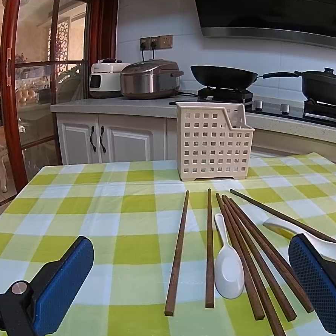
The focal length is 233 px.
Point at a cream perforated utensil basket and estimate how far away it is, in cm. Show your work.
Location: (213, 147)
Endpoints: (177, 141), (252, 141)
Span in the image = 252 - 177 = 75 px
True span ≈ 14.8 cm
Distance from the camera = focal length × true span / span in the image = 233 × 14.8 / 75 = 46.0 cm
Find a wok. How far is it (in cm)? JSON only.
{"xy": [224, 77], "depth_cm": 89.6}
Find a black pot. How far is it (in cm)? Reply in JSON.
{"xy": [326, 86], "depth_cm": 74.6}
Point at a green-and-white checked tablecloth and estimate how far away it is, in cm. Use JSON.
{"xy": [122, 226], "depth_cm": 31.5}
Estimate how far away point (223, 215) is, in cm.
34.9
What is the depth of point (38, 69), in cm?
111.4
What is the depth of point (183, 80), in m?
1.39
